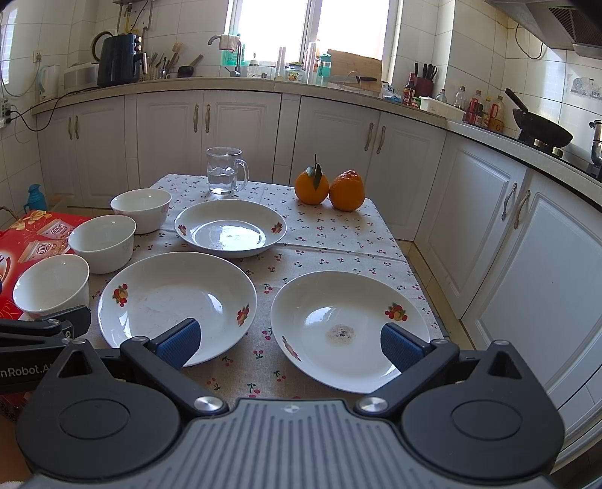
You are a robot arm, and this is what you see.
### What is the distance between the spot at pixel x=132, y=181 and the spot at pixel x=361, y=378, measured point to point?
A: 26 cm
B: 158 cm
C: 87 cm
D: 48 cm
B: 158 cm

### What is the distance between the spot at pixel x=500, y=148 and the spot at pixel x=307, y=459, measured point to point?
A: 236 cm
B: 25 cm
C: 112 cm
D: 53 cm
C: 112 cm

### What is the distance between the spot at pixel x=271, y=275 and the spot at pixel x=320, y=187, measured point to point?
A: 29 cm
B: 14 cm
A: 29 cm

### For the spot at pixel x=320, y=187 and the spot at pixel x=271, y=275, which is farther from the camera?
A: the spot at pixel x=320, y=187
B: the spot at pixel x=271, y=275
A: the spot at pixel x=320, y=187

